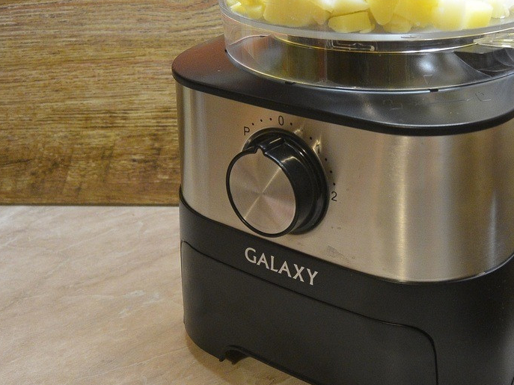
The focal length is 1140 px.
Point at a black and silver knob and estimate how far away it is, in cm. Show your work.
Position in the image: (277, 184)
Edges: (255, 134), (298, 232)
Span in the image = sqrt((298 - 255)^2 + (232 - 134)^2) = 107 px
Physical span: about 5.2 cm
Distance = focal length * physical span / span in the image = 1140 * 5.2 / 107 = 55.4 cm
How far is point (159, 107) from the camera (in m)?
0.820
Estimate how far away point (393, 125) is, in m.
0.521
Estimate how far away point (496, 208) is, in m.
0.544
